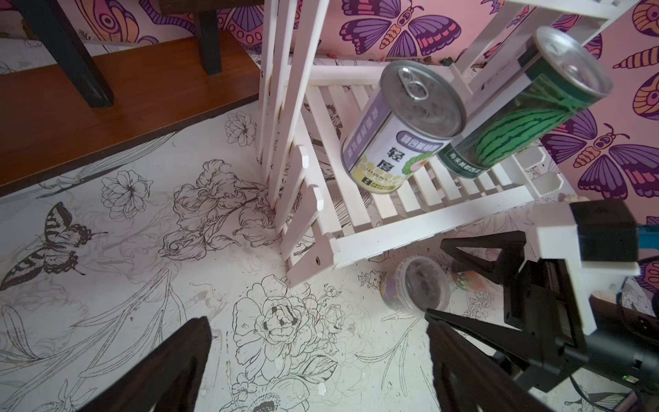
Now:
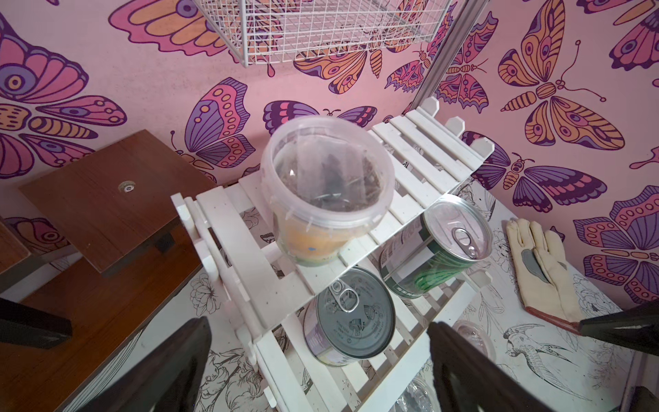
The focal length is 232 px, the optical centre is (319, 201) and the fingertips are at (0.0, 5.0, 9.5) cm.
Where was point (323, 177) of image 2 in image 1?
out of view
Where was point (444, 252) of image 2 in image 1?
[550, 74]
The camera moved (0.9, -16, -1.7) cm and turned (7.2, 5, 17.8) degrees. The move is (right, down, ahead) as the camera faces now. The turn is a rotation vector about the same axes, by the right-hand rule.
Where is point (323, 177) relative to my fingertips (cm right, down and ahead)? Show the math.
Same point in image 1: out of view, so can't triangulate
Depth by eye ≈ 11.7 cm
Right of the camera = (x − centre x) × depth / focal length = (323 − 319) × 11.7 / 232 = 0.2 cm
Down from the camera = (y − centre y) × depth / focal length = (177 − 201) × 11.7 / 232 = -1.2 cm
Offset = (right, down, depth) − fingertips = (0.2, -1.2, 11.7) − (0.0, 5.0, 9.5) = (0.2, -6.2, 2.2) cm
If I closed now, would that point be between the fingertips? no
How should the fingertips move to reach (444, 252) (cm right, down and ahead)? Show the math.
Same point in image 1: (550, 74)
Lens distortion: small
Corrected for the turn = (550, 74) rotated by (-7.2, -5, -17.8) degrees = (462, 65)
Disparity in y = 65 − 252 = -187 px
Pixels from centre = 65 − 201 = -136 px
Depth = (focal length × move down − pixels from centre × move ahead) / disparity = (232 × (-16) − (-136) × (-1.7)) / (-187) = (-3712 − 231.2) / (-187) = -3943.2 / (-187) = 21.1 cm
Right of the camera ≈ 11.4 cm
Down from the camera ≈ 4.4 cm
Offset = (right, down, depth) − fingertips = (11.4, 4.4, 21.1) − (0.0, 5.0, 9.5) = (11.4, -0.6, 11.6) cm
If I closed now, would that point be between the fingertips? no
